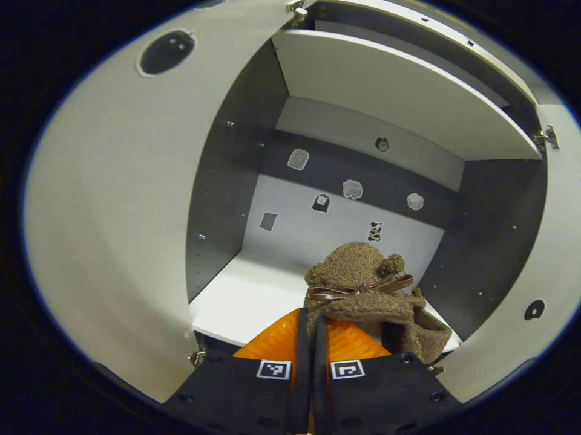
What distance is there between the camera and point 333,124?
0.391m

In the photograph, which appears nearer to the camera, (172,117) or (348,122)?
(172,117)

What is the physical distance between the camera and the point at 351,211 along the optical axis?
0.445 metres

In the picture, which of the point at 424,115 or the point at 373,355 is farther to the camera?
the point at 424,115

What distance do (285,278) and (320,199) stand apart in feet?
0.738

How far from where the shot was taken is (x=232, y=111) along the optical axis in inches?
7.86

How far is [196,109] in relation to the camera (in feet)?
0.418

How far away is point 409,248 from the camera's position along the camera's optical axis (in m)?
0.454

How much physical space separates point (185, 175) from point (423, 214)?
51.7cm

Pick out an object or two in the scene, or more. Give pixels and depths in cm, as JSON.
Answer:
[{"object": "held slipper", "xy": [362, 284], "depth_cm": 12.4}]

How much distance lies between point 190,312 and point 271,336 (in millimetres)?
213

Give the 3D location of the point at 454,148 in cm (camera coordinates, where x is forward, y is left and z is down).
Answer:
(34.2, -42.3, -21.2)

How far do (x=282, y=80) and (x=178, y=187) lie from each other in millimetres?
340

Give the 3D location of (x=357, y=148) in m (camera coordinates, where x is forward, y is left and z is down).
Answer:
(0.401, -0.150, -0.181)

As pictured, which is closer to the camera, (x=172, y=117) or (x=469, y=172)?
(x=172, y=117)

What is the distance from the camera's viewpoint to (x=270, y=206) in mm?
470

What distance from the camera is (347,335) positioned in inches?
3.34

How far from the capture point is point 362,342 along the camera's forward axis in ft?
0.247
